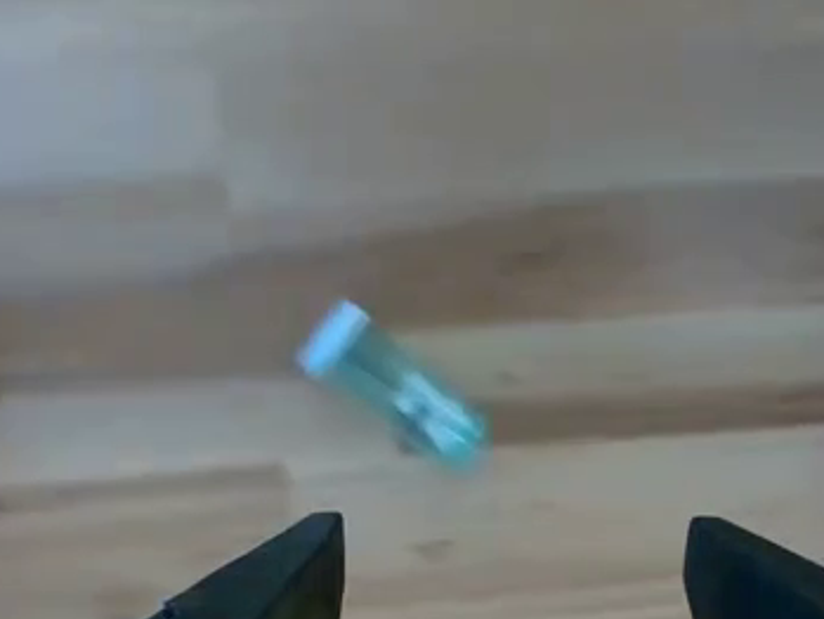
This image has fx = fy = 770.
(1) Before grasping the white cap at pixel (348,320), should you move the gripper right?
Solution: No.
(2) From the fingertips, how far forward (along the gripper axis) is the white cap at pixel (348,320)?
Solution: 0.161 m.
